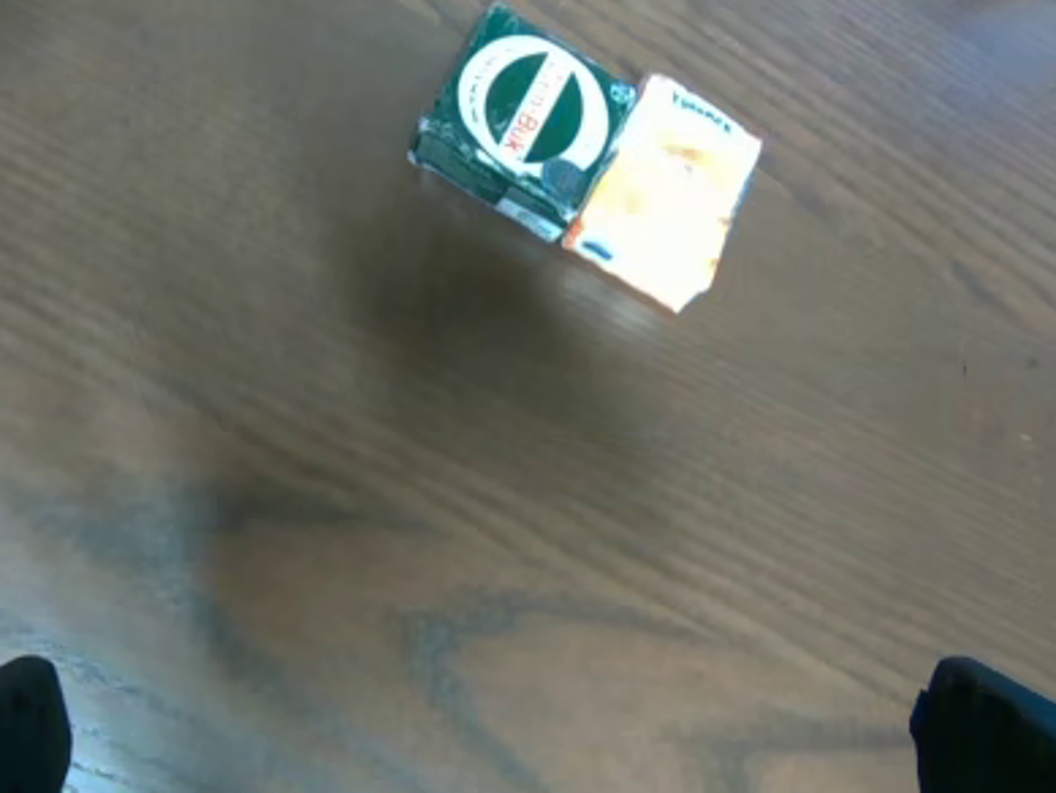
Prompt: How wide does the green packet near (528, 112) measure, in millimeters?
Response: 60 mm

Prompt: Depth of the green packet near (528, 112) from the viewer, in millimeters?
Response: 307 mm

